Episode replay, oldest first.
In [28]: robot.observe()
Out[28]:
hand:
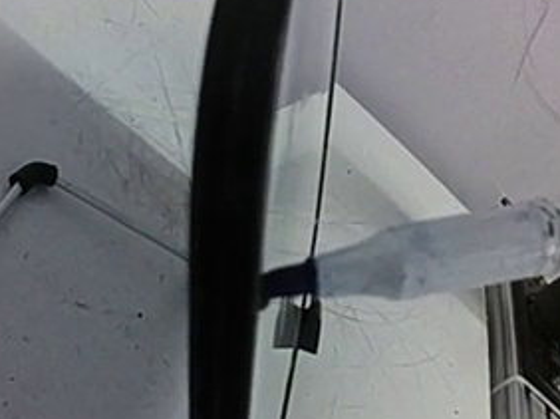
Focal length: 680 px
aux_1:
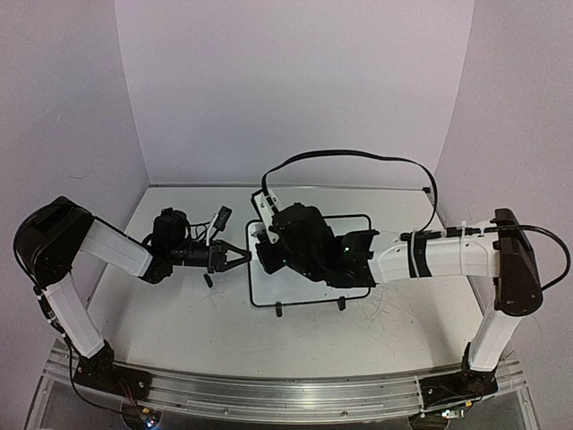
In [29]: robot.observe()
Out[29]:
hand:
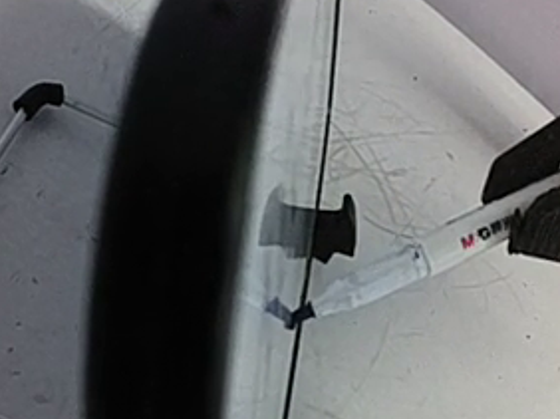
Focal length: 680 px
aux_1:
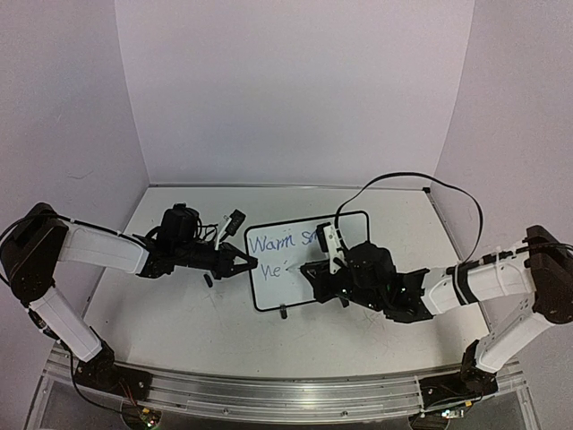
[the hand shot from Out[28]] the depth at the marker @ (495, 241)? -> around 7.1 cm
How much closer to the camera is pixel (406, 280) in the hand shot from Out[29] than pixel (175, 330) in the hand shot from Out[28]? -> 14.7 cm
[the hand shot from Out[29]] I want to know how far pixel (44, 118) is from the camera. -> around 30.0 cm
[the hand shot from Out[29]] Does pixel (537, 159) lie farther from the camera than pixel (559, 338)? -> no
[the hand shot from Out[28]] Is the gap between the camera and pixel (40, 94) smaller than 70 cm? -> yes
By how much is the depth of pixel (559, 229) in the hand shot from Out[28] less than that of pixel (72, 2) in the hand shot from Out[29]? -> 29.0 cm
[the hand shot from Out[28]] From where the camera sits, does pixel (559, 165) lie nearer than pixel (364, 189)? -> no
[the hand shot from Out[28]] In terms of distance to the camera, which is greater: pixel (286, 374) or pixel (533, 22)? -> pixel (533, 22)
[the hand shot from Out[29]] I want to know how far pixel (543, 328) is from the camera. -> around 42.7 cm
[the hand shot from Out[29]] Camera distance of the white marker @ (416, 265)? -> around 16.1 cm
